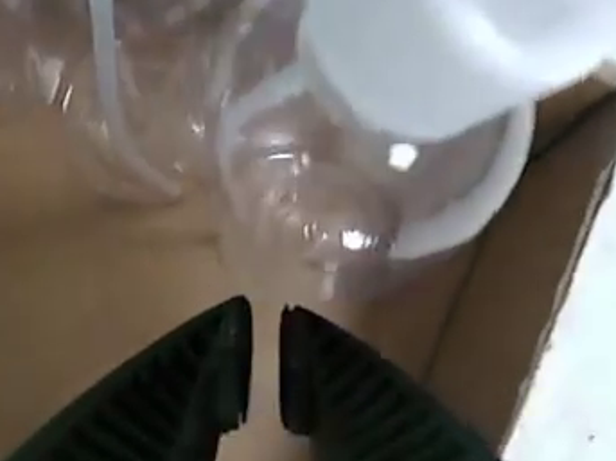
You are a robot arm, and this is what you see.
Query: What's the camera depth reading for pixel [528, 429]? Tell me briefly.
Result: 18.3 centimetres.
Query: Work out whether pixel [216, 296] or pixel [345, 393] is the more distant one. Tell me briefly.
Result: Probably pixel [216, 296].
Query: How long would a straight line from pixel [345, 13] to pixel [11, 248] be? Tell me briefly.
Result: It comes to 13.2 centimetres.
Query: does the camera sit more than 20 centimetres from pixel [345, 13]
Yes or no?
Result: No.
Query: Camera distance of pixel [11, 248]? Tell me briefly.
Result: Roughly 18.7 centimetres from the viewpoint.
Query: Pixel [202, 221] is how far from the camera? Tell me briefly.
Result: Somewhere near 19.1 centimetres.
